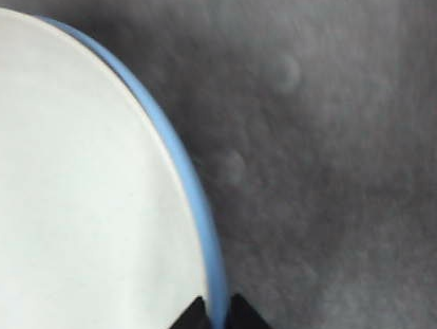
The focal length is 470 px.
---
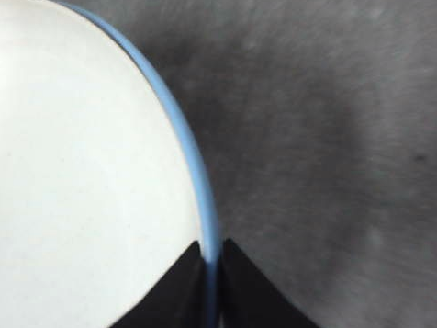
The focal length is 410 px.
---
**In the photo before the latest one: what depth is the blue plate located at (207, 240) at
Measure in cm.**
10.9 cm

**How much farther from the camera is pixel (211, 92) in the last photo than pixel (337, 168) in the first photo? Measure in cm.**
6.3 cm

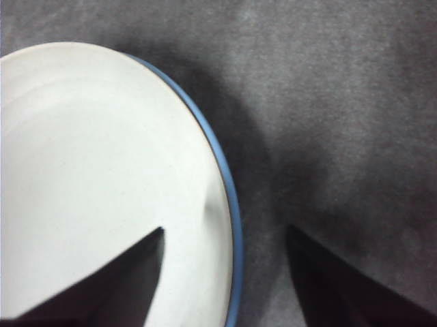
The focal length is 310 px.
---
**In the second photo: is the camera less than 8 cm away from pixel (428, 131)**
no

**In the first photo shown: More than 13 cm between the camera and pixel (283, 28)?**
yes

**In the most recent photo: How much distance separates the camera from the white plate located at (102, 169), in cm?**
17.0 cm

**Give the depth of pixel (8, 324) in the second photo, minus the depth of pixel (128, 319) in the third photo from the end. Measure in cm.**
3.6 cm

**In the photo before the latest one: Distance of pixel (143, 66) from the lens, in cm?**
12.6 cm

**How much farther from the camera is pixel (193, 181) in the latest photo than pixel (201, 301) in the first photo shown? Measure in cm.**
2.5 cm

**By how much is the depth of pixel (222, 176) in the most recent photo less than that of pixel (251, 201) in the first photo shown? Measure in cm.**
7.0 cm

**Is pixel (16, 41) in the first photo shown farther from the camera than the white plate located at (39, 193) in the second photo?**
no

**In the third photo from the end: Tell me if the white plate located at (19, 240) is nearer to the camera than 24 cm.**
yes

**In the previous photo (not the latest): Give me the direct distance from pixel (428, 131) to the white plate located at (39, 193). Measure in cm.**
17.9 cm

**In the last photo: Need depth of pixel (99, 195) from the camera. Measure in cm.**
16.9 cm

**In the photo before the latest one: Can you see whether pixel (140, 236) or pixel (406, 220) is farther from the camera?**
pixel (406, 220)

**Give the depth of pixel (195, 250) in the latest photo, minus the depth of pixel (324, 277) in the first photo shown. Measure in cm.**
-3.7 cm

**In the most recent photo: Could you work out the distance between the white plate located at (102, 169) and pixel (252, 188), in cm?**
8.5 cm

